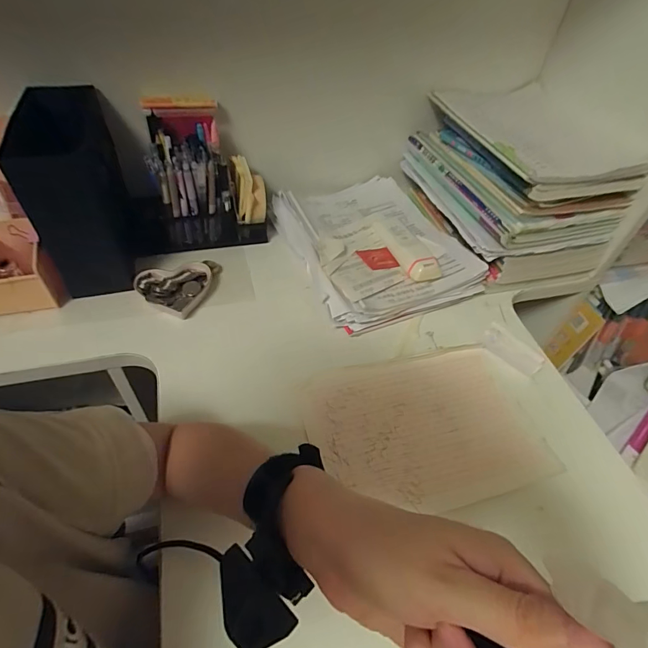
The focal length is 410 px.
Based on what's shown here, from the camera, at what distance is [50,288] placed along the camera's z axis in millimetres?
524

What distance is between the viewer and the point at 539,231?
561mm

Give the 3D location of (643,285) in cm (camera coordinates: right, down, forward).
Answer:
(59.5, -7.2, 75.6)

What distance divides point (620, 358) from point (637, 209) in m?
0.532

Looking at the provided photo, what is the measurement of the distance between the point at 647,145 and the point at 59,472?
3.047ft

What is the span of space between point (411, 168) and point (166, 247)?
44.8 cm

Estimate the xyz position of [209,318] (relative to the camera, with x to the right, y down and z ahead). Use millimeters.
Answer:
(-156, -8, 553)

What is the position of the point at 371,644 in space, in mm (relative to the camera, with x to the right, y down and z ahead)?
(39, 267, 338)

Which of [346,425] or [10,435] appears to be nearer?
[10,435]

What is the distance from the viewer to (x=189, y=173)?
1.808 feet

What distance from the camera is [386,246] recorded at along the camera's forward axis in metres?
0.628

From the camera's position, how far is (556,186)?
525 millimetres

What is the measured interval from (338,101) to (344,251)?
34.0cm

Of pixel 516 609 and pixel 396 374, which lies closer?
pixel 516 609

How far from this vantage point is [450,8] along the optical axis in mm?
572

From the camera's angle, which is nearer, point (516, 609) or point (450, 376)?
point (516, 609)

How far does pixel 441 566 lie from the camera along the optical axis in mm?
165

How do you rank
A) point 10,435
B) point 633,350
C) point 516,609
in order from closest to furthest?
point 516,609 → point 10,435 → point 633,350

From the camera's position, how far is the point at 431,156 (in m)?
0.670

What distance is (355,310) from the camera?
530 mm

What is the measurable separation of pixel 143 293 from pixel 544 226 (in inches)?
21.66

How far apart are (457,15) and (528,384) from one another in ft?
1.743

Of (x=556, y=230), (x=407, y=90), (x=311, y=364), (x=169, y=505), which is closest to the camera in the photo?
(x=169, y=505)
